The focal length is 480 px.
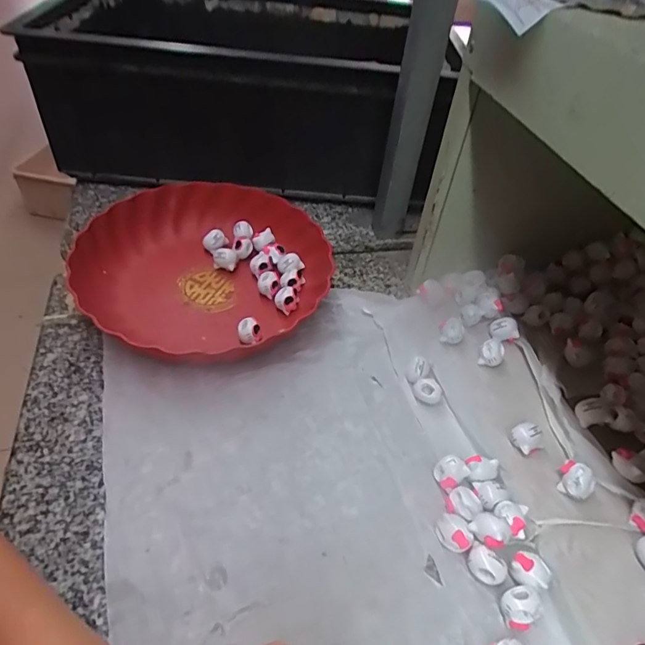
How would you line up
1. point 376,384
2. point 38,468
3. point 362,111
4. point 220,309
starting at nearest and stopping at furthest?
1. point 38,468
2. point 376,384
3. point 220,309
4. point 362,111

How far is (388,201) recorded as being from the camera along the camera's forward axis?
571 millimetres

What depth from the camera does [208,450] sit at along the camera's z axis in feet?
1.22

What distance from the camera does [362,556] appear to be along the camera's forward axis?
0.33 metres

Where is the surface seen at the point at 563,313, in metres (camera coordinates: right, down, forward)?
(0.245, -0.009, 0.488)

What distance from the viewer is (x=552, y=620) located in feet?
1.02

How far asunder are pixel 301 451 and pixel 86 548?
0.16 m

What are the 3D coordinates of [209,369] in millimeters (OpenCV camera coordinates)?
(-101, 42, 426)

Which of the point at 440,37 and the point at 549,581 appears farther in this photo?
the point at 440,37

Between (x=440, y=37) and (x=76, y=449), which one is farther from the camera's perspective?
(x=440, y=37)

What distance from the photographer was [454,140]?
0.42 m

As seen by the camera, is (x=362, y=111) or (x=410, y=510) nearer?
(x=410, y=510)

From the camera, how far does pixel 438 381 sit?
1.429 ft

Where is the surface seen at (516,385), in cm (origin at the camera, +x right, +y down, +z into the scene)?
(17.5, 5.6, 43.3)

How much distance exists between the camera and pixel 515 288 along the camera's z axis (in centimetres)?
49.1

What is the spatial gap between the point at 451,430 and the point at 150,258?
1.180 feet

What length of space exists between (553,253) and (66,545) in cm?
52.3

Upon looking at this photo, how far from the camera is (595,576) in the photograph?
1.059 ft

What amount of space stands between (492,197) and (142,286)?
36.3 centimetres

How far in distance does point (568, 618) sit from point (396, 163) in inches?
17.40

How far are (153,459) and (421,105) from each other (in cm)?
42.2

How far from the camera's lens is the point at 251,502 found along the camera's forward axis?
349mm

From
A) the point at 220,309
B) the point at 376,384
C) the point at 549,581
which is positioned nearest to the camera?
the point at 549,581
